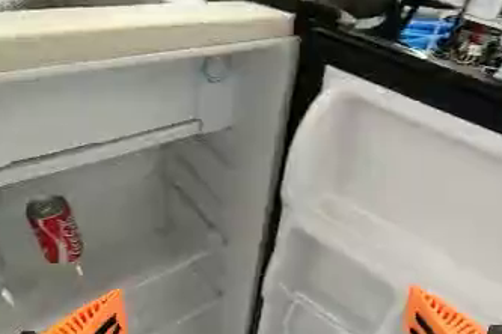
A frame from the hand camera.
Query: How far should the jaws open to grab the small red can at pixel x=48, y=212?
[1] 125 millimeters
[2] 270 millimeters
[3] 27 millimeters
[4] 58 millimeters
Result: [4] 58 millimeters
